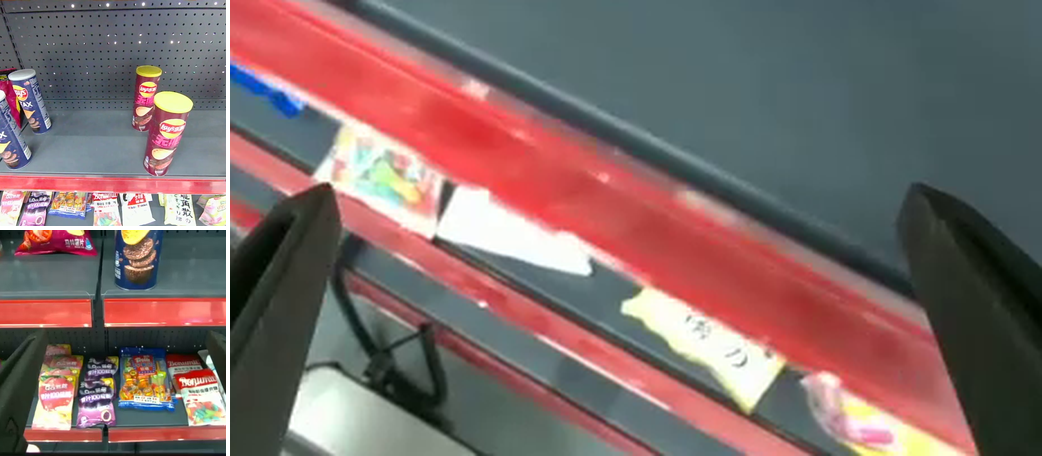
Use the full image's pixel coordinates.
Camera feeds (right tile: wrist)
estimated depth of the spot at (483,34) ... 228 mm.
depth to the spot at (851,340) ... 211 mm.
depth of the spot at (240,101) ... 675 mm.
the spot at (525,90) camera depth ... 222 mm.
